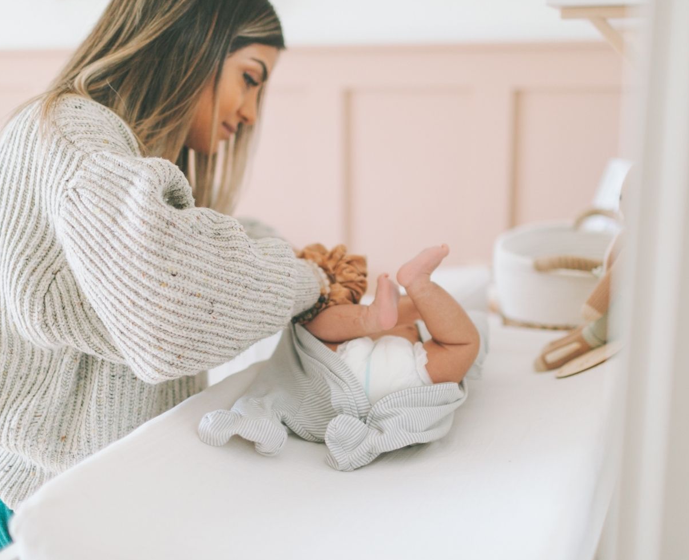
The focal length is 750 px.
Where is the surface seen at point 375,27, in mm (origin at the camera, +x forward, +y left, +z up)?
(2507, -103, 845)

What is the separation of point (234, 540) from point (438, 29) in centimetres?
219

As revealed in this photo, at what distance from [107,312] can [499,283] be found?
0.98 metres

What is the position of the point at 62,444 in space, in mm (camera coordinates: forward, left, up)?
(769, 289, -169)

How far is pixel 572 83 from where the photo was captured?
7.51 feet

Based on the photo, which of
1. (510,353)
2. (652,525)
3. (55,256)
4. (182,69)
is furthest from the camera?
(510,353)

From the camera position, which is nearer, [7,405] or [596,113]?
[7,405]

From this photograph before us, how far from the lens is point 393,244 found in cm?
264

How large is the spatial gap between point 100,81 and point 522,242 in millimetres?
1033

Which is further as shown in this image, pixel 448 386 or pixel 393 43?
pixel 393 43

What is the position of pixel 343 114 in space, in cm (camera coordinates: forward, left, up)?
(259, 0, 57)

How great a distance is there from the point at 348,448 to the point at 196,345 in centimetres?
16

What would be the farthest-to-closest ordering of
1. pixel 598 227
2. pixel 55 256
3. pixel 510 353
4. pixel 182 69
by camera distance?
pixel 598 227 > pixel 510 353 > pixel 182 69 > pixel 55 256

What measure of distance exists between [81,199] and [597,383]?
563 millimetres

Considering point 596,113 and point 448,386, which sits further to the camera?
point 596,113

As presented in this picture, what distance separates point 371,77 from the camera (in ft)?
8.32

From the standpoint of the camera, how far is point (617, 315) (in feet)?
1.61

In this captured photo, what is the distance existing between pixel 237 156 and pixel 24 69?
2.15 metres

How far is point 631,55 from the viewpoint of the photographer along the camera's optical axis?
49 cm

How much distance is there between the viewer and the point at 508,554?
1.64ft

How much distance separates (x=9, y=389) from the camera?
747mm

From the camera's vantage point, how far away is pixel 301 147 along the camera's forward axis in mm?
2684

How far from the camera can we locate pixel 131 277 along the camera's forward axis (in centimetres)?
59
